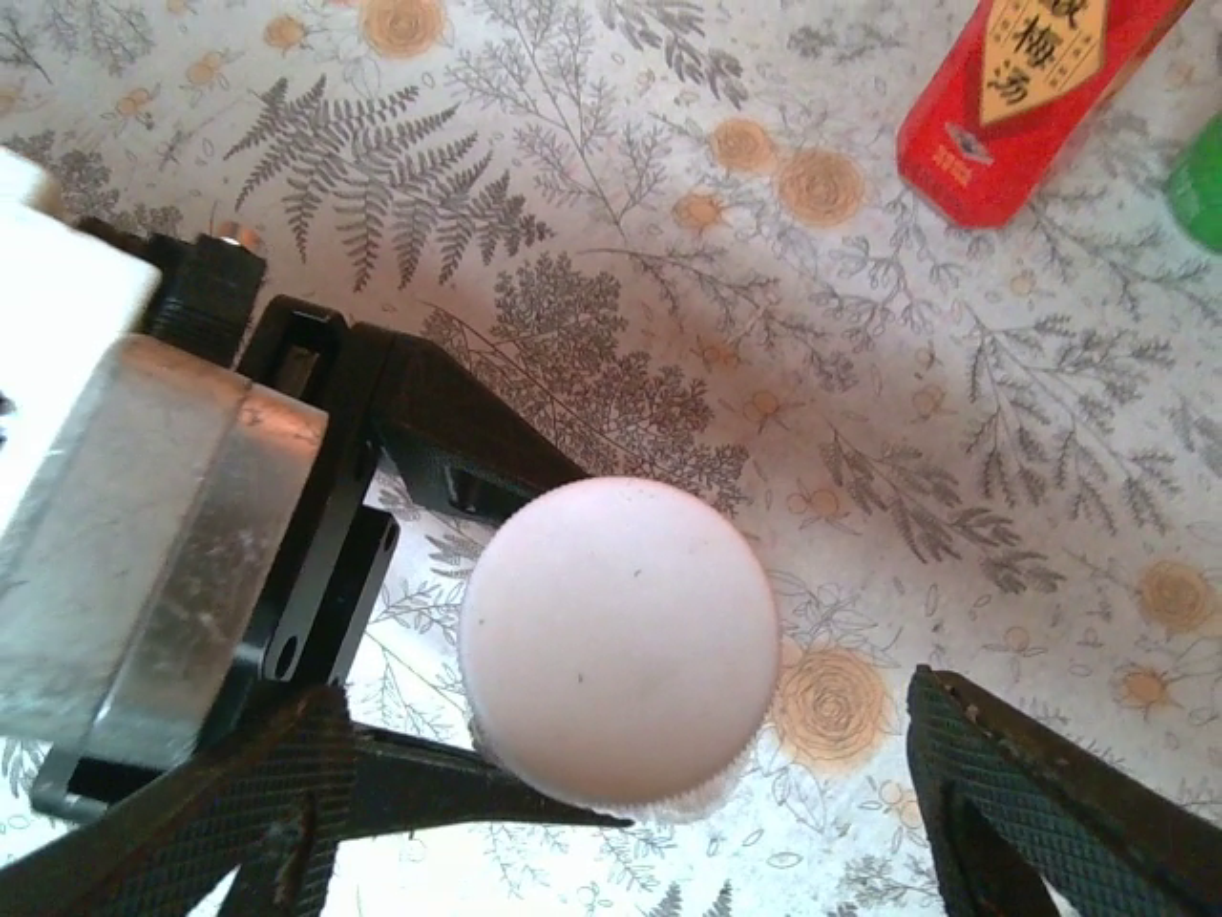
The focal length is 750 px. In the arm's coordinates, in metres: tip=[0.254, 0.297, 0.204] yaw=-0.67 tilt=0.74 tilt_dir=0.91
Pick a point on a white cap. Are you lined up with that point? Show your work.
White cap: at (621, 629)
Where the gripper would land if it went straight down: (629, 714)
Gap right in the image ~ 0.000 m
Gap up in the image ~ 0.010 m
Image right, in the arm's axes = (cos(yaw), sin(yaw)) = (cos(-0.67), sin(-0.67)) = (0.784, -0.621)
Image up, in the arm's axes = (-sin(yaw), cos(yaw)) = (0.621, 0.784)
Move = gap right * image right + gap up * image up = 0.000 * (0.784, -0.621) + 0.010 * (0.621, 0.784) = (0.006, 0.008) m
Goal = tip + move = (0.254, 0.297) + (0.006, 0.008) = (0.260, 0.305) m
Distance to move = sqrt(0.006**2 + 0.008**2) = 0.010 m
Lined up (within 0.02 m)? 0.010 < 0.02, so yes
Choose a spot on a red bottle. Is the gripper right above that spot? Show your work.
Red bottle: at (1028, 67)
Where the gripper would land if it went straight down: (629, 714)
Gap right in the image ~ 0.135 m
Gap up in the image ~ 0.195 m
Image right, in the arm's axes = (cos(yaw), sin(yaw)) = (cos(-0.67), sin(-0.67)) = (0.784, -0.621)
Image up, in the arm's axes = (-sin(yaw), cos(yaw)) = (0.621, 0.784)
Move = gap right * image right + gap up * image up = 0.135 * (0.784, -0.621) + 0.195 * (0.621, 0.784) = (0.227, 0.069) m
Goal = tip + move = (0.254, 0.297) + (0.227, 0.069) = (0.481, 0.366) m
Distance to move = sqrt(0.227**2 + 0.069**2) = 0.237 m
Lined up (within 0.02 m)? 0.237 >= 0.02, so no
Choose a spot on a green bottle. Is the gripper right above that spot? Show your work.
Green bottle: at (1194, 190)
Where the gripper would land if it went straight down: (629, 714)
Gap right in the image ~ 0.237 m
Gap up in the image ~ 0.193 m
Image right, in the arm's axes = (cos(yaw), sin(yaw)) = (cos(-0.67), sin(-0.67)) = (0.784, -0.621)
Image up, in the arm's axes = (-sin(yaw), cos(yaw)) = (0.621, 0.784)
Move = gap right * image right + gap up * image up = 0.237 * (0.784, -0.621) + 0.193 * (0.621, 0.784) = (0.306, 0.004) m
Goal = tip + move = (0.254, 0.297) + (0.306, 0.004) = (0.560, 0.301) m
Distance to move = sqrt(0.306**2 + 0.004**2) = 0.306 m
Lined up (within 0.02 m)? 0.306 >= 0.02, so no
